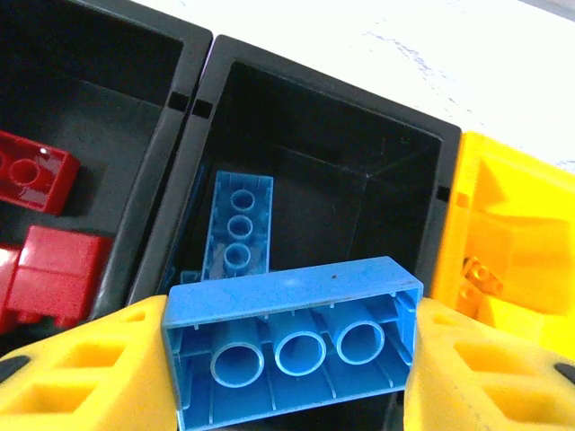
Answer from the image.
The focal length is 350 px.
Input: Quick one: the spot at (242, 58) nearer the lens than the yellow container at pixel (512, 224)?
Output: Yes
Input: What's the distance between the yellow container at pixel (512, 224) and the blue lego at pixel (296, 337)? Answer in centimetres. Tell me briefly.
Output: Roughly 22.6cm in a straight line.
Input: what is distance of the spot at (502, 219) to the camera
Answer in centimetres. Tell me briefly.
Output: Around 24.7cm.
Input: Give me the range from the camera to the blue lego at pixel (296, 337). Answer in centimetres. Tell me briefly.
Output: 9.2cm or so.
